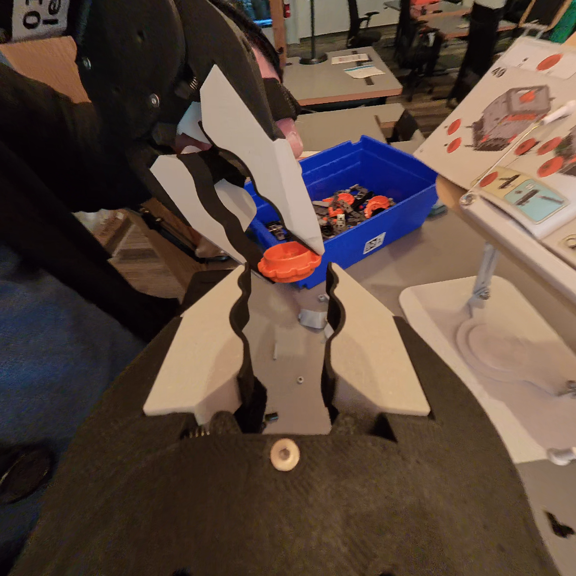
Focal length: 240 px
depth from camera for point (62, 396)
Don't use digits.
Twenty centimetres

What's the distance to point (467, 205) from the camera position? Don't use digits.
Twenty-three centimetres

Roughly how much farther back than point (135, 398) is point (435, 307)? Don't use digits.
Twenty-nine centimetres

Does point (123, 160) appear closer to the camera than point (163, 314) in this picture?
Yes

